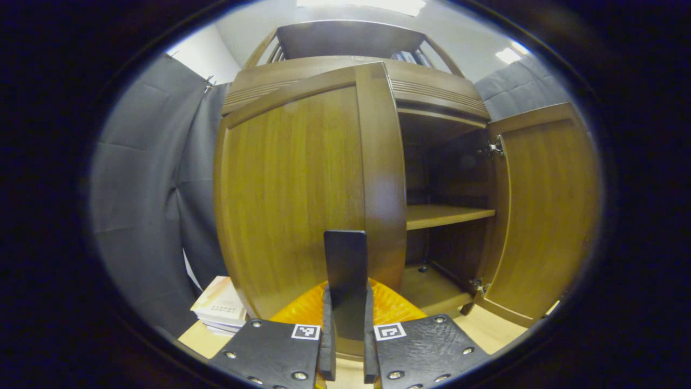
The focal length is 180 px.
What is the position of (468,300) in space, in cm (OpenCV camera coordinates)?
(35.9, 33.8, 31.0)

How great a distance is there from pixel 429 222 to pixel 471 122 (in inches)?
11.09

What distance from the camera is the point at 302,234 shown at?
182 mm

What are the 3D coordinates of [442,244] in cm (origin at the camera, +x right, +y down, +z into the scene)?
(35.9, 19.8, 53.3)

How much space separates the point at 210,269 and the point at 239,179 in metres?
0.95

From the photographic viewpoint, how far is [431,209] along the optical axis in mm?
412

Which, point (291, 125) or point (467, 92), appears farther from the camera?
point (467, 92)

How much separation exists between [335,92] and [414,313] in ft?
0.78

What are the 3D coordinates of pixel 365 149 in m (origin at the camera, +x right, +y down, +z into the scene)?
(0.021, -0.050, 0.157)

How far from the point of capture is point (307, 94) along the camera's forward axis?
0.17 meters

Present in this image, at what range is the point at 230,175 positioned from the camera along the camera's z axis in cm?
21.2

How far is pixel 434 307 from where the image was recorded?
1.093 feet

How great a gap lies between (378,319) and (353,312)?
0.153 feet

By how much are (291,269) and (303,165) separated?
0.462ft

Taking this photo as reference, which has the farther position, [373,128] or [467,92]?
[467,92]

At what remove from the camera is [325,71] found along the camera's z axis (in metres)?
0.25

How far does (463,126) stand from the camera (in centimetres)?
30.8

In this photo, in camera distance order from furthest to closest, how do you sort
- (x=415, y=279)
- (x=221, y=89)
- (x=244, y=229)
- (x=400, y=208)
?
(x=221, y=89) → (x=415, y=279) → (x=244, y=229) → (x=400, y=208)

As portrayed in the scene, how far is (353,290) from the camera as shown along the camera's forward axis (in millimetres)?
115

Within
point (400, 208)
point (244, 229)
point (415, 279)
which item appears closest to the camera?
point (400, 208)

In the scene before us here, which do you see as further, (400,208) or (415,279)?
(415,279)

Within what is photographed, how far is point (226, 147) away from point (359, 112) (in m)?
0.21

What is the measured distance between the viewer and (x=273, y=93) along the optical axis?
0.19m
